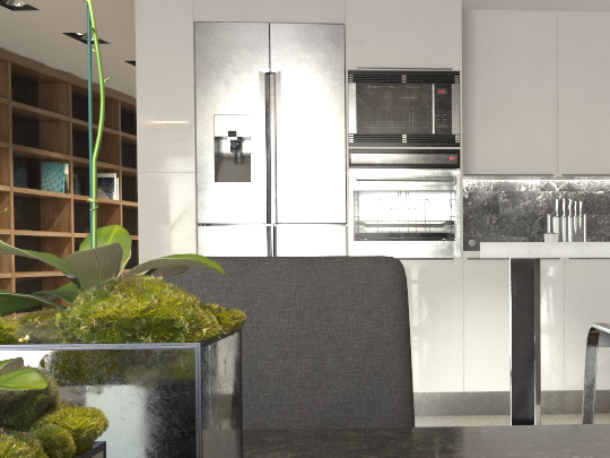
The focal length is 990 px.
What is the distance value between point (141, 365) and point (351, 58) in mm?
5497

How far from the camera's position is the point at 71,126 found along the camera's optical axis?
884 centimetres

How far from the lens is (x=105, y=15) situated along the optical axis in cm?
669

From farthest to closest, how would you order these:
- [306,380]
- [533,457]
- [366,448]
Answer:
[306,380], [366,448], [533,457]

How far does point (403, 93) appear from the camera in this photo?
5.97m

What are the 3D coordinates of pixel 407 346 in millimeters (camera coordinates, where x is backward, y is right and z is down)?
(-1434, 147, 170)

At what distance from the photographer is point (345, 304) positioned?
1448 mm

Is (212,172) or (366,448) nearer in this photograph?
(366,448)

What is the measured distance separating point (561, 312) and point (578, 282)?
0.69 ft

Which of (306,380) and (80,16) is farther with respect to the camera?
(80,16)

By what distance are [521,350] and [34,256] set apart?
1.99 meters

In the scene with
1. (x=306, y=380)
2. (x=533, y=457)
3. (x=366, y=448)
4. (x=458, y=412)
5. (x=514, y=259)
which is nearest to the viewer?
(x=533, y=457)

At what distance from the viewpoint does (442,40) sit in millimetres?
5941

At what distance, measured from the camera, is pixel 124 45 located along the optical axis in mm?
7616

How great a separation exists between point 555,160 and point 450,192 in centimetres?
75

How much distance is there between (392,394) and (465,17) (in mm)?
5090

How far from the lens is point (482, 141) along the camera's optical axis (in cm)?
615

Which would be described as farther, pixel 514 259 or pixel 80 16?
pixel 80 16

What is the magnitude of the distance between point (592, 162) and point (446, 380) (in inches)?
65.0

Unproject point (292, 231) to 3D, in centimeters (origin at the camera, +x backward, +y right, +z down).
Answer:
(-600, -7, 2)

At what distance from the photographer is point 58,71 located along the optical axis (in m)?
8.61

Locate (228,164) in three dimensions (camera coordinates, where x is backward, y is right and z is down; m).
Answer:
(-6.16, -0.44, -0.38)

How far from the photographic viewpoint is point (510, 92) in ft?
20.1
